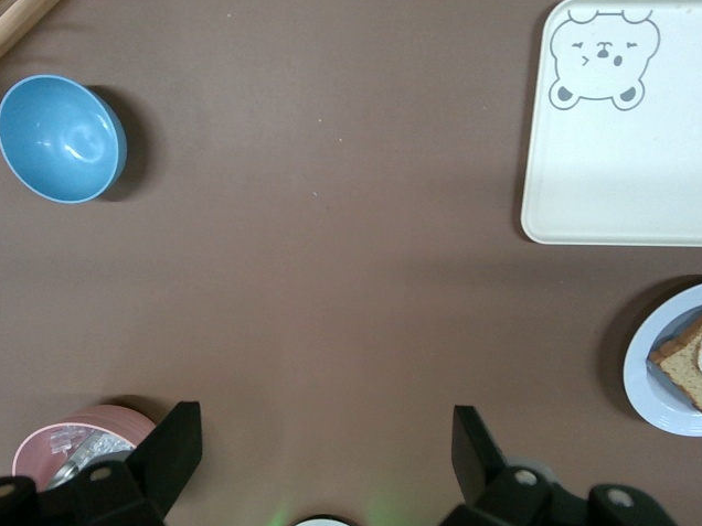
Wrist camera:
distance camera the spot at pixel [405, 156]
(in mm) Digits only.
507
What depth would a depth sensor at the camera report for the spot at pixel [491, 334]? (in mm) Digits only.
563
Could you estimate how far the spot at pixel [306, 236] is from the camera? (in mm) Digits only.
539
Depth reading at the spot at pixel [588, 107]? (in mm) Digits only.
480
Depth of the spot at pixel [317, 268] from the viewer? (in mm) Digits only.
549
